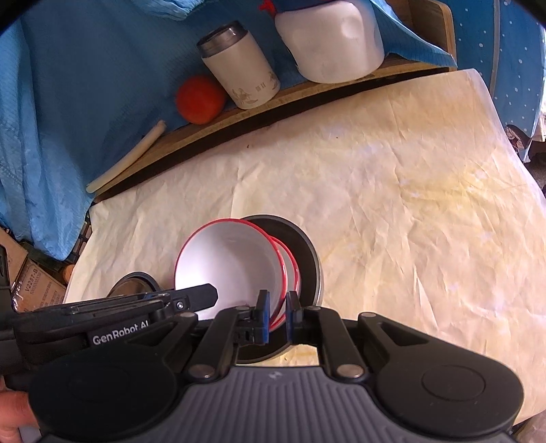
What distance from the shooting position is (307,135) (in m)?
0.308

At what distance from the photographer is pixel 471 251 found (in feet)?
0.547

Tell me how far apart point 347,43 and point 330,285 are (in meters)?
0.236

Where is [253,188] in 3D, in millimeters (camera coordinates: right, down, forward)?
(-28, -61, 312)

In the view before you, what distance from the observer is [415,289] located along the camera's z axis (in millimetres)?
179

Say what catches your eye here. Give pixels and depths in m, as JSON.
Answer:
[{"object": "round steel dish", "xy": [309, 252], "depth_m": 0.182}, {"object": "larger steel bowl", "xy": [131, 283], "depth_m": 0.295}]

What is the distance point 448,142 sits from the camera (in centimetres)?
21.8

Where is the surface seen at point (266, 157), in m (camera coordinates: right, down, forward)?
(-0.013, -0.106, 0.327)

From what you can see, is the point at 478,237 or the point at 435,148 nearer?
the point at 478,237

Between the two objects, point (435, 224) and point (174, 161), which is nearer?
point (435, 224)

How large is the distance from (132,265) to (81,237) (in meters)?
0.238

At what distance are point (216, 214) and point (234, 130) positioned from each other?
0.464ft

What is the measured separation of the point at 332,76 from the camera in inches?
9.08

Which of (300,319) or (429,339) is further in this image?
(300,319)

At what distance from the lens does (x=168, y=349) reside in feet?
0.206

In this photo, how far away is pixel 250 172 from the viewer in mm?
327

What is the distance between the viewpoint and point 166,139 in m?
0.359

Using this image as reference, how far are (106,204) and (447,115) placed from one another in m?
0.625
